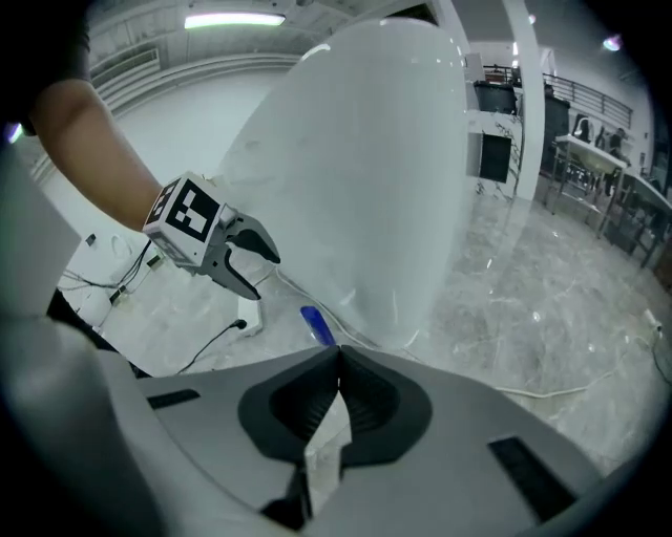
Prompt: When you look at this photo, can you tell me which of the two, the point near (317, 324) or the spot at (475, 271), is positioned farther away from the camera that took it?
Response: The spot at (475, 271).

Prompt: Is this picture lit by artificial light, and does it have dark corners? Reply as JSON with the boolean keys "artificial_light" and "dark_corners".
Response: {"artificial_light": true, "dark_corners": true}

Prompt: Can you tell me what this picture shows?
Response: It's a wide-angle view from a gripper over a shiny grey marbled floor, with a person's arm and a second gripper at the left, a big glossy white surface in the middle, and tables in the background at the right.

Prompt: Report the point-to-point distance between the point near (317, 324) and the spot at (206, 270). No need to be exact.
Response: Approx. 245 mm.

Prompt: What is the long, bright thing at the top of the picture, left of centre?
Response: It's a lit ceiling light.

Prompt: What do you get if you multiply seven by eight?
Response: Seven times eight is fifty-six.

